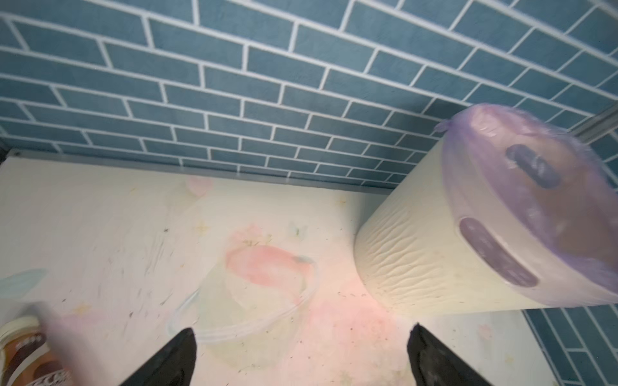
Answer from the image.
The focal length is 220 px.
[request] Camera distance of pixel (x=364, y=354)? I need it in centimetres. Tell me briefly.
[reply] Estimated at 39.9 cm.
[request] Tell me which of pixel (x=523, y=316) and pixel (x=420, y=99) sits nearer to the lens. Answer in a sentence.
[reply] That would be pixel (x=420, y=99).
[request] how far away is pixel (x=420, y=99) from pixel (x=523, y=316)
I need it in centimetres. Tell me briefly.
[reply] Close to 64.0 cm.
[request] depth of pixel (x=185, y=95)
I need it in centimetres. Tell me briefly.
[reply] Maybe 32.6 cm.
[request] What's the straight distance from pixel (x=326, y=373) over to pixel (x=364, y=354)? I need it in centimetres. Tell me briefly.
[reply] Close to 8.1 cm.
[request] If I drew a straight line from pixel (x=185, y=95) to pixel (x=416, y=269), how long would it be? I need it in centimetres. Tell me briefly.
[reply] Somewhere around 42.4 cm.
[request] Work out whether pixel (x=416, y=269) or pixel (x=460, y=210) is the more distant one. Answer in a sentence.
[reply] Pixel (x=416, y=269) is further.
